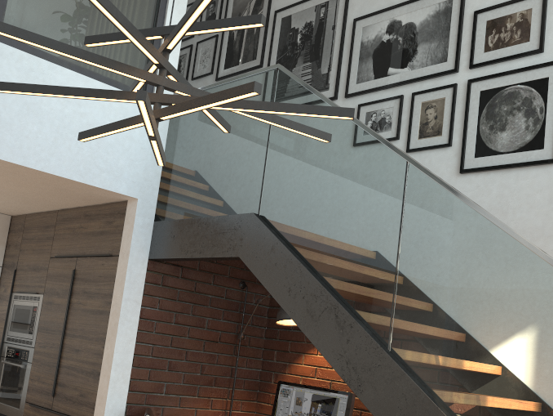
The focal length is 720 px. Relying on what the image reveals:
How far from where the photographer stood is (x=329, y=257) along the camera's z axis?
152 inches

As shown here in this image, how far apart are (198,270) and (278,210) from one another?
1.32 metres

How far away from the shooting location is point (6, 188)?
521 centimetres

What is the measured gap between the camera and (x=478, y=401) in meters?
3.06

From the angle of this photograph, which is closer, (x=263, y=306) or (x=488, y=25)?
(x=488, y=25)

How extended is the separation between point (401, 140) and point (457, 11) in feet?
3.11

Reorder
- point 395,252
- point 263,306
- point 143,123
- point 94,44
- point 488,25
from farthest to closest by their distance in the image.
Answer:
1. point 263,306
2. point 488,25
3. point 395,252
4. point 94,44
5. point 143,123

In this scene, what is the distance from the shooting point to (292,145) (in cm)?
427

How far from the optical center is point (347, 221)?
382 cm

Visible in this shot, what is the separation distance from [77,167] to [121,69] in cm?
287

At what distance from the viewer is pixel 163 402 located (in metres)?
5.02

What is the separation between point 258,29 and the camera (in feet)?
22.0

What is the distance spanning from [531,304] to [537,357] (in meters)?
0.22

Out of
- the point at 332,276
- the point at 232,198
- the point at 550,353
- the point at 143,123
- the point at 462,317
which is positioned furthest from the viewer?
the point at 232,198

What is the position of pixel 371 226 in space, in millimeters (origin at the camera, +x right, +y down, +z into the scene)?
(481, 97, 3700)

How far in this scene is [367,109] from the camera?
5496mm

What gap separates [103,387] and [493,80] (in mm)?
3249

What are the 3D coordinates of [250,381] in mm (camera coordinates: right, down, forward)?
(-201, 1353, 5597)

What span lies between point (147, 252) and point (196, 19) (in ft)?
11.0

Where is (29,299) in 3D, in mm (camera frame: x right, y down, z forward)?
(-2038, 753, 5856)

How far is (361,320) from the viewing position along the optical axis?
360cm

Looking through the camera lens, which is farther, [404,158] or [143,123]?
[404,158]

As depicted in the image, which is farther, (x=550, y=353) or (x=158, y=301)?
(x=158, y=301)
